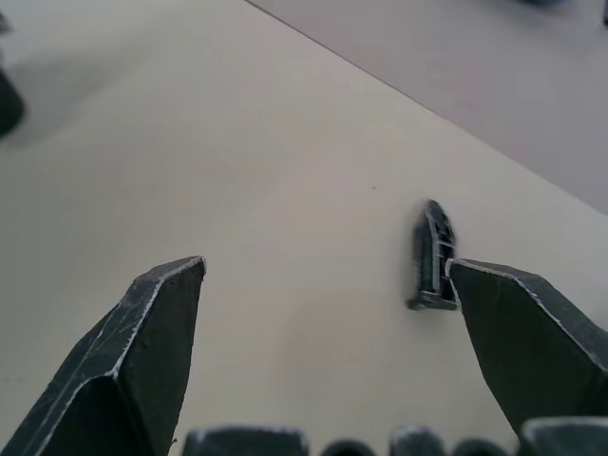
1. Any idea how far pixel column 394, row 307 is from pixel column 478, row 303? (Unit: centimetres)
approximately 12 centimetres
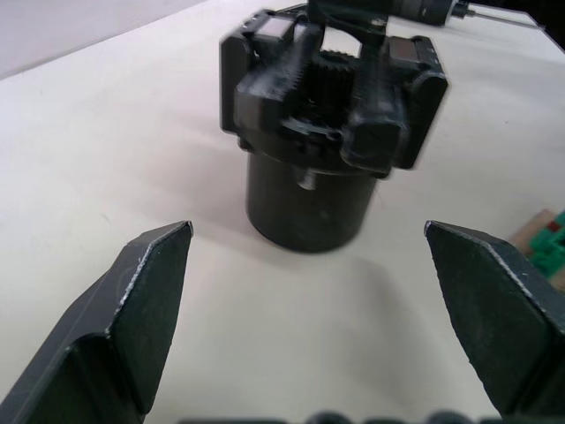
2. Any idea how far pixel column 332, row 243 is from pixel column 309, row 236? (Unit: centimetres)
approximately 1 centimetre
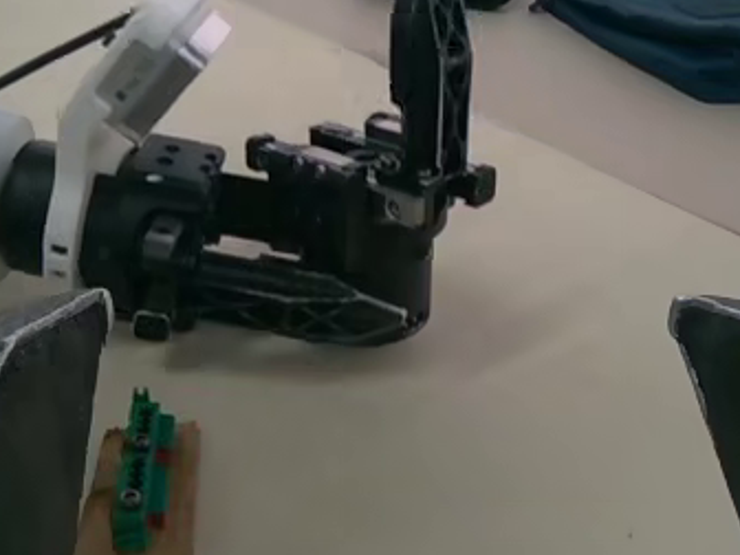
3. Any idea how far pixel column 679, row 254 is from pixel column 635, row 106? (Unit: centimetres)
approximately 18 centimetres
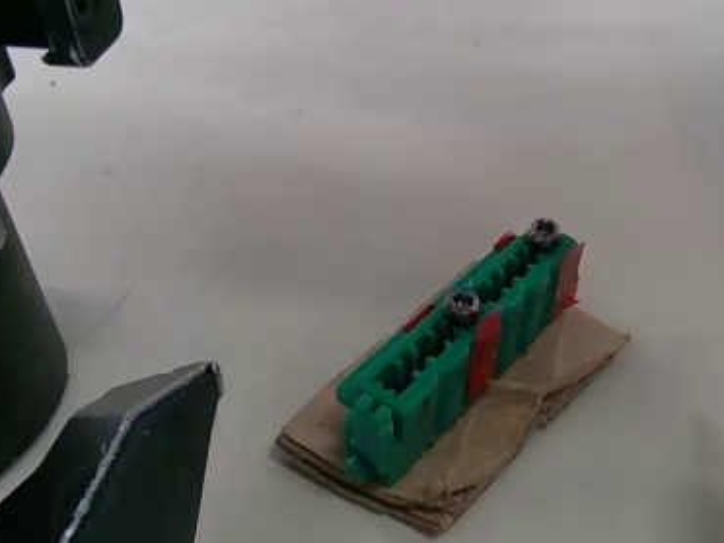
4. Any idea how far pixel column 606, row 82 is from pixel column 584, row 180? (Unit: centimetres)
approximately 5 centimetres
